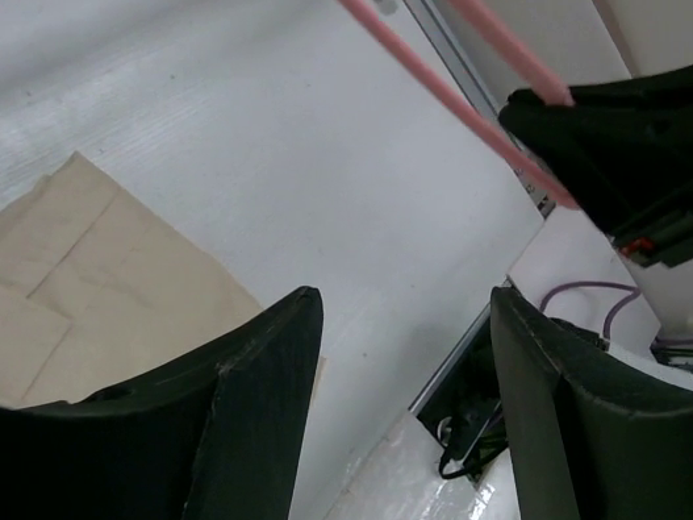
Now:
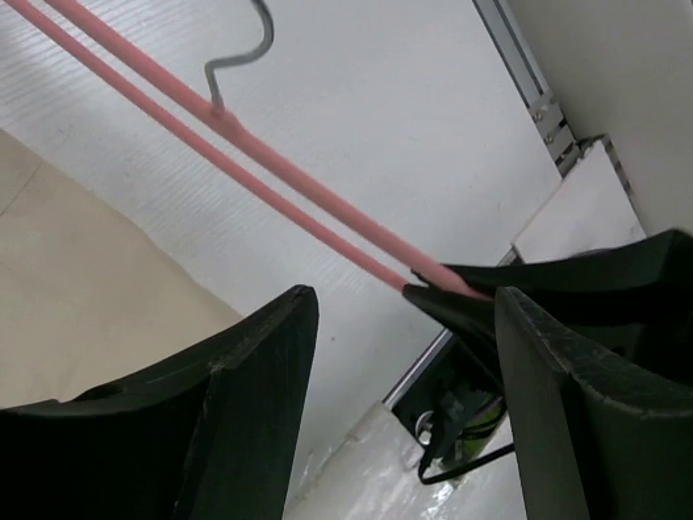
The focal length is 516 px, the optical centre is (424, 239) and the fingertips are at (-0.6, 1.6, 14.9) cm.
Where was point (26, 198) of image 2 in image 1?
[146, 240]
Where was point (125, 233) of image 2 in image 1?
[211, 267]
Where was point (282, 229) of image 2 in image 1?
[320, 265]
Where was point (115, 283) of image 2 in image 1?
[203, 306]
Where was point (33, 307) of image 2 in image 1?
[146, 321]
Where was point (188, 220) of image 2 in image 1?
[252, 259]
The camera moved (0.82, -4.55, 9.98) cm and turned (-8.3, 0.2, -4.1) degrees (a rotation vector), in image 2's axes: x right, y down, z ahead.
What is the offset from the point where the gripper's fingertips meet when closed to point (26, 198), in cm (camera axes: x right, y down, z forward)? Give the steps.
Same point in image 1: (146, 240)
Lens distortion: small
Without the rotation = (146, 240) rotated by (8.3, -0.2, 4.1) degrees = (143, 144)
Shift in x = 143 − 26 = 117 px
Pixels from centre = 143 − 424 = -281 px
Depth = (focal length × move right − pixels from centre × move ahead) / shift = (516 × 0.82 − (-281) × 9.98) / 117 = (423.12 − (-2804.38)) / 117 = 3227.5 / 117 = 27.6 cm
Right of the camera ≈ -21.6 cm
Down from the camera ≈ -2.2 cm
From the fingertips = (right, down, depth) − fingertips = (-21.6, -2.2, 27.6) − (-0.6, 1.6, 14.9) = (-21.0, -3.8, 12.7) cm
Would the fingertips close on that exact spot? no
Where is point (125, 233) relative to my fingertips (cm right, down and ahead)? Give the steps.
Same point in image 1: (211, 267)
Lens distortion: small
Without the rotation = (211, 267) rotated by (8.3, -0.2, 4.1) degrees = (209, 177)
Shift in x = 209 − 125 = 84 px
Pixels from centre = 209 − 424 = -215 px
Depth = (focal length × move right − pixels from centre × move ahead) / shift = (516 × 0.82 − (-215) × 9.98) / 84 = (423.12 − (-2145.7)) / 84 = 2568.82 / 84 = 30.6 cm
Right of the camera ≈ -17.9 cm
Down from the camera ≈ -0.3 cm
From the fingertips = (right, down, depth) − fingertips = (-17.9, -0.3, 30.6) − (-0.6, 1.6, 14.9) = (-17.3, -1.9, 15.7) cm
Would the fingertips close on that exact spot? no
